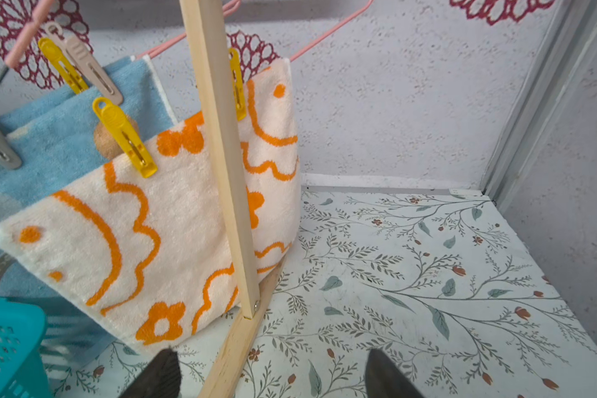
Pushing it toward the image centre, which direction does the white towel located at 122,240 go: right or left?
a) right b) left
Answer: a)
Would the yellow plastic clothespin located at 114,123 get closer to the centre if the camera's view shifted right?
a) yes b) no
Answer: b)
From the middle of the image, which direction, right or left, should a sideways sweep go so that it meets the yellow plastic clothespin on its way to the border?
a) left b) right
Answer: a)
